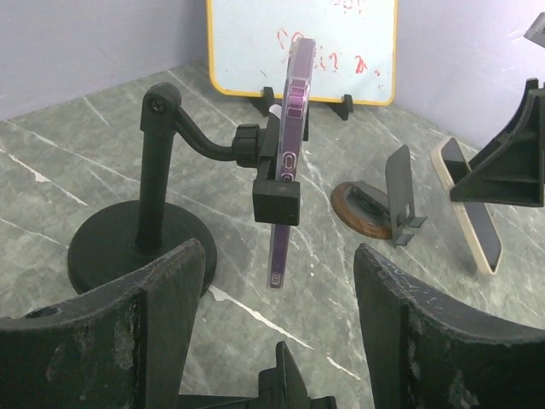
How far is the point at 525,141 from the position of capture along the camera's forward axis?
305 millimetres

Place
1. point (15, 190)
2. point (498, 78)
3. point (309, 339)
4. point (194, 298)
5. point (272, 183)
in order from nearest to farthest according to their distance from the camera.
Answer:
point (194, 298), point (272, 183), point (309, 339), point (15, 190), point (498, 78)

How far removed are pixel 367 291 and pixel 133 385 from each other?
7.4 cm

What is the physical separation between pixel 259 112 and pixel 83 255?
343 mm

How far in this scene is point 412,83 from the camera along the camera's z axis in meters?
0.757

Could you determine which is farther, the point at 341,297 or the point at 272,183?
the point at 341,297

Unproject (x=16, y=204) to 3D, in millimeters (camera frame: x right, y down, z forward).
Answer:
(-211, 0, 313)

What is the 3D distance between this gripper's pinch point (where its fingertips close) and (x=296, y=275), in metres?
0.196

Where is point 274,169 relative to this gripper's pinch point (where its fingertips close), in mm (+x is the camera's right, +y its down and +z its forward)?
(-1, -37, 42)

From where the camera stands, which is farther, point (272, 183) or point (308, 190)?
point (308, 190)

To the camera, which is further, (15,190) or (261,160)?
(15,190)

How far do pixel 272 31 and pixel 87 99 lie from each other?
0.881 ft

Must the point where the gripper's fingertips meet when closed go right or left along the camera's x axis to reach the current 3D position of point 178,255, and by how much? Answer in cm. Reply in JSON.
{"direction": "left", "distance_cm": 3.3}

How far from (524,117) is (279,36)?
0.361m

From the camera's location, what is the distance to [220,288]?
30.6cm

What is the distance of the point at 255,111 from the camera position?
0.547 metres

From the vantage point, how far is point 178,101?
0.215m

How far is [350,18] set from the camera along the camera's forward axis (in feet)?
1.952

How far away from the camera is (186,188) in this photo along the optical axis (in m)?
0.383

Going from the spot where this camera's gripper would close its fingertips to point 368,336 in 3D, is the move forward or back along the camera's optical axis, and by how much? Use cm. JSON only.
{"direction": "back", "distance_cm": 2.9}

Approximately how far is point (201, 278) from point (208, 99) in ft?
1.414

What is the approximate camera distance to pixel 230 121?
0.506m

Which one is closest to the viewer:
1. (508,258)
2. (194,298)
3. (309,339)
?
(194,298)

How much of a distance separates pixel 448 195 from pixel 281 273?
0.227 metres

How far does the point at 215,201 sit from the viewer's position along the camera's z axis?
1.250 feet

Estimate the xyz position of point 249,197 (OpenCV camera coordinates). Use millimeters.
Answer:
(-25, -8, 401)

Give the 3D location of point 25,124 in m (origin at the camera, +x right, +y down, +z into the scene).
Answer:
(-0.252, -0.081, 0.387)
